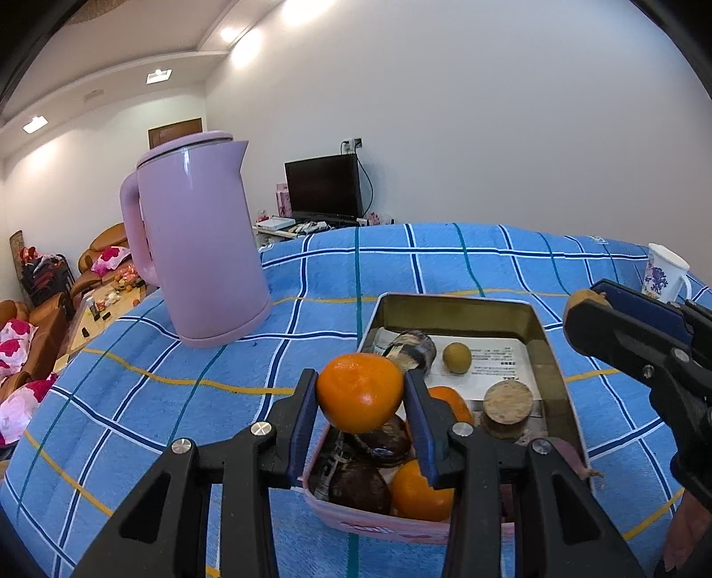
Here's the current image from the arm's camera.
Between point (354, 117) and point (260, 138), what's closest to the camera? Point (354, 117).
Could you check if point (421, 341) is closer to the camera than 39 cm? Yep
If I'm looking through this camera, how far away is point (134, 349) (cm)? 24.5 cm or so.
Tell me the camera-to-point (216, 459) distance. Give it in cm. About 6.4 cm from the camera.
